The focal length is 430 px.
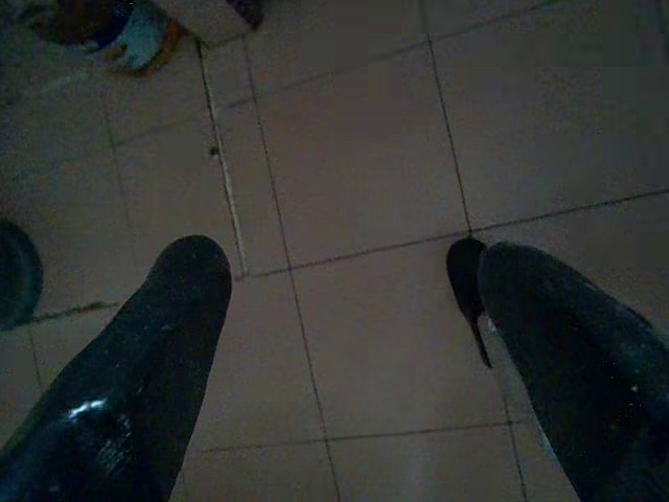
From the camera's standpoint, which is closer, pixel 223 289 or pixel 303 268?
pixel 223 289

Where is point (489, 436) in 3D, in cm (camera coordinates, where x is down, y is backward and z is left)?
(28.3, -64.4, -23.0)

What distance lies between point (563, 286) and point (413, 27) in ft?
2.18

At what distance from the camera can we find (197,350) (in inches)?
3.21

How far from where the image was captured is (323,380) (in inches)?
27.74

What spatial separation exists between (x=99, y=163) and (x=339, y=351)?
0.56 metres

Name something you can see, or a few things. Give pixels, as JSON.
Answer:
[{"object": "tan tiled floor", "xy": [355, 157]}]

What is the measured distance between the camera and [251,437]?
29.36 inches

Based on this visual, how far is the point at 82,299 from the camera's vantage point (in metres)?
0.81

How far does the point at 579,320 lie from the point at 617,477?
2.3 cm

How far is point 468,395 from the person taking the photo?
64.8 cm

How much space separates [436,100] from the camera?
637 mm

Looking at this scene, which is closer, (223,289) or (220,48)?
(223,289)

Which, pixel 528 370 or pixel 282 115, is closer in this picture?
pixel 528 370

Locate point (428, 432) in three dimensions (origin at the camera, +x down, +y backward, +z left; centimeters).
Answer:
(28.6, -66.7, -14.1)

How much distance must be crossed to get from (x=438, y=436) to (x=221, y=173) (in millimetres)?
554

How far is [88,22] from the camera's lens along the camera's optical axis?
591mm

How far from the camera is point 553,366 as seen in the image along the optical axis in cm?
7.5
